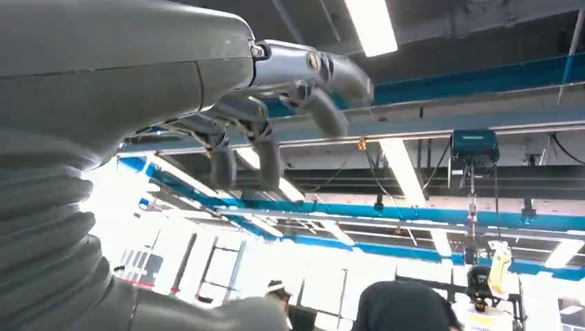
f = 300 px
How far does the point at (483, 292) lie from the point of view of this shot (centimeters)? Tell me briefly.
From the lens, the point at (483, 292) is about 150.3 cm away.

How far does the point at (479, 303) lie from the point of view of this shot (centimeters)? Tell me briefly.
From the lens, the point at (479, 303) is about 149.4 cm away.

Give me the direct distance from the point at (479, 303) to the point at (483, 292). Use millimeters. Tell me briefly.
The distance separating the point at (479, 303) and the point at (483, 292) is roughly 58 mm.

